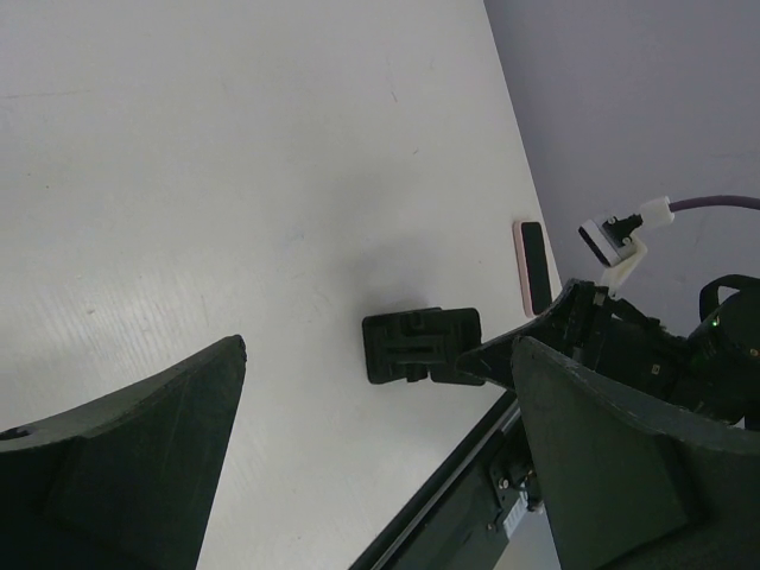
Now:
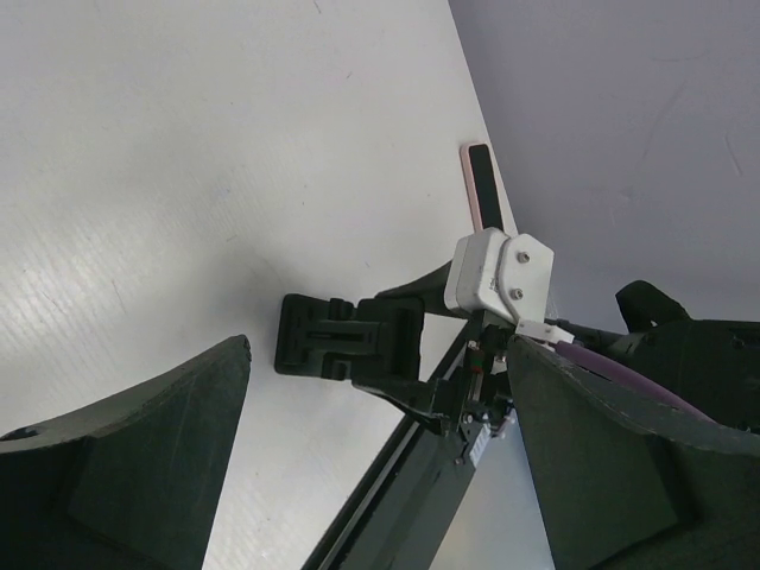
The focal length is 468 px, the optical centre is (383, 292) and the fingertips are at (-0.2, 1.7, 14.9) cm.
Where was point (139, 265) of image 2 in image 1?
[225, 286]
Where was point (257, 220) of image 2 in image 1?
[324, 261]
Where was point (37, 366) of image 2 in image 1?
[135, 354]
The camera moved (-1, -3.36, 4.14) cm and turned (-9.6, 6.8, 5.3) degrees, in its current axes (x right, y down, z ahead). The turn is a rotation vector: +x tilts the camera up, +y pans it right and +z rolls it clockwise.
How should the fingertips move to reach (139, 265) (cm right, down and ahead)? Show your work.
Same point in image 1: (225, 286)
Lens distortion: small
Without the rotation = (225, 286) rotated by (9.6, -6.8, -5.3) degrees = (154, 223)
Shift in y = 223 - 265 = -42 px
Pixels from centre = 223 - 292 = -69 px
Depth = (focal length * move down - pixels from centre * move ahead) / shift = (468 * (-3.36) - (-69) * 4.14) / (-42) = (-1572.48 - (-285.66)) / (-42) = -1286.82 / (-42) = 30.6 cm
Right of the camera = (x - centre x) * depth / focal length = (139 - 383) * 30.6 / 468 = -16.0 cm
Down from the camera = (y - centre y) * depth / focal length = (265 - 292) * 30.6 / 468 = -1.8 cm
Offset = (right, down, depth) - fingertips = (-16.0, -1.8, 30.6) - (-0.2, 1.7, 14.9) = (-15.8, -3.5, 15.7) cm
Is that point where the fingertips would close? no
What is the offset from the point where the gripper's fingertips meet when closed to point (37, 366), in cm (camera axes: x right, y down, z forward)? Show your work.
Same point in image 1: (135, 354)
Lens distortion: small
Without the rotation = (135, 354) rotated by (9.6, -6.8, -5.3) degrees = (66, 304)
Shift in y = 304 - 366 = -62 px
Pixels from centre = 304 - 292 = 12 px
Depth = (focal length * move down - pixels from centre * move ahead) / shift = (468 * (-3.36) - 12 * 4.14) / (-62) = (-1572.48 - 49.68) / (-62) = -1622.16 / (-62) = 26.2 cm
Right of the camera ~ -19.7 cm
Down from the camera ~ 4.2 cm
Offset = (right, down, depth) - fingertips = (-19.7, 4.2, 26.2) - (-0.2, 1.7, 14.9) = (-19.5, 2.5, 11.3) cm
Is that point where the fingertips would close? no
